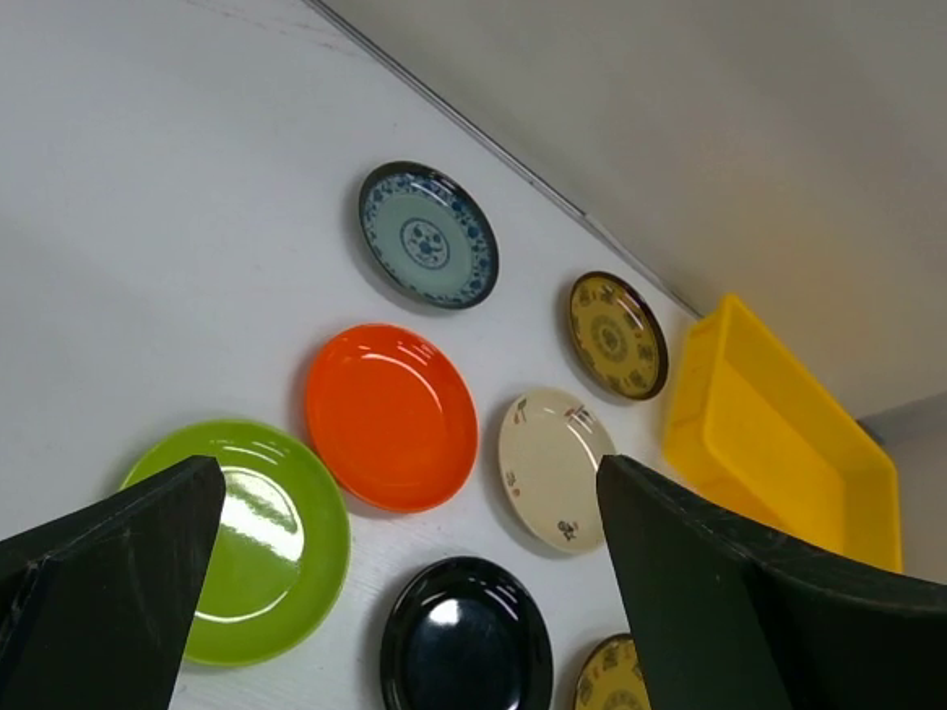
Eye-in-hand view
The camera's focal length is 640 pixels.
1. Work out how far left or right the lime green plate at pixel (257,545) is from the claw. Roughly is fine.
11 centimetres left
